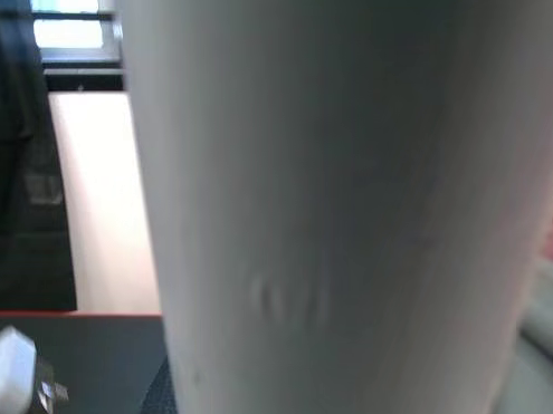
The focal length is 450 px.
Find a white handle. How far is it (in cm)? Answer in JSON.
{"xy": [342, 231], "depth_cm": 6.4}
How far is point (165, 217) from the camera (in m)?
0.079
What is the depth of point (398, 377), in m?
0.072
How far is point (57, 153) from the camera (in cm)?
84.3
